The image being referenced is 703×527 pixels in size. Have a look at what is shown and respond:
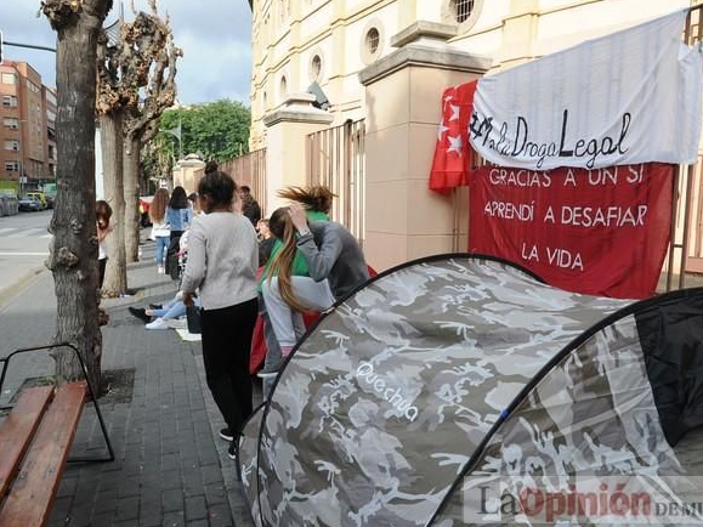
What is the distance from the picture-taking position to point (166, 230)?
1137cm

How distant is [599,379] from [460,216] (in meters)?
3.82

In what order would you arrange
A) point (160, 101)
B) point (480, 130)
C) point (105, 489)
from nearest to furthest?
point (105, 489) < point (480, 130) < point (160, 101)

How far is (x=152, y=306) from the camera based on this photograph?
26.6 feet

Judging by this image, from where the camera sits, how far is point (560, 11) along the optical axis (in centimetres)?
1493

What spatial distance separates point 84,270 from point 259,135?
118 feet

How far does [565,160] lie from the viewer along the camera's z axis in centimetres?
403

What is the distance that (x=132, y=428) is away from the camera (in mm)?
4328

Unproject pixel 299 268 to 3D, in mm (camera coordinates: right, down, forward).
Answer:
(-390, 40, 4273)

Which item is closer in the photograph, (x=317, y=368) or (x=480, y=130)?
(x=317, y=368)

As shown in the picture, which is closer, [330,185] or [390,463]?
[390,463]

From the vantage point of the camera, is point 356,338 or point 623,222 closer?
point 356,338

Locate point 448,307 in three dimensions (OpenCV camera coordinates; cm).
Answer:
(39, 18, 229)

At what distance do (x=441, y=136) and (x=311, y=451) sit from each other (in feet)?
11.7

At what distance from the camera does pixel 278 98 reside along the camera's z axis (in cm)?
3364

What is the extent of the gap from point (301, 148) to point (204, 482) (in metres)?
5.83

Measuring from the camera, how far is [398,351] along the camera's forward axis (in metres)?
2.18

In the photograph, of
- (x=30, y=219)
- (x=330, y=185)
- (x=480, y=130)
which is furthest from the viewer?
(x=30, y=219)

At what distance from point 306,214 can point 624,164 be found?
7.16 ft

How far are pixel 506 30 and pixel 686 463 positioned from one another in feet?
53.9

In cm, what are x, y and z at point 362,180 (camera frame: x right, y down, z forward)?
(13, -95, 653)

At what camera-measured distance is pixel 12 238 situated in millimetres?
21479

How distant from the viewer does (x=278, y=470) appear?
7.84 ft
